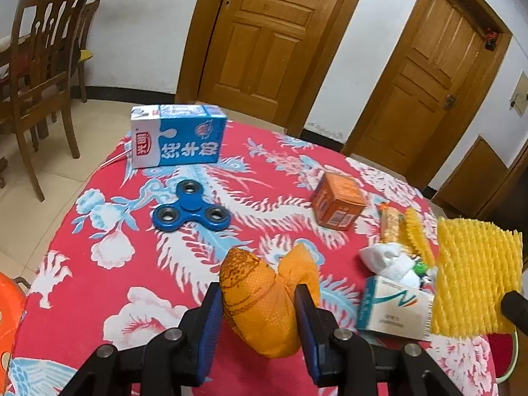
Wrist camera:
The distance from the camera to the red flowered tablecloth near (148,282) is 16 centimeters.
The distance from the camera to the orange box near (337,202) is 23 centimeters.
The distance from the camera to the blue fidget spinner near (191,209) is 21 centimeters.
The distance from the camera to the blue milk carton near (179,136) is 24 centimeters.
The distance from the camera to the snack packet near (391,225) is 28 centimeters.
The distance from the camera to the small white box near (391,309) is 18 centimeters.
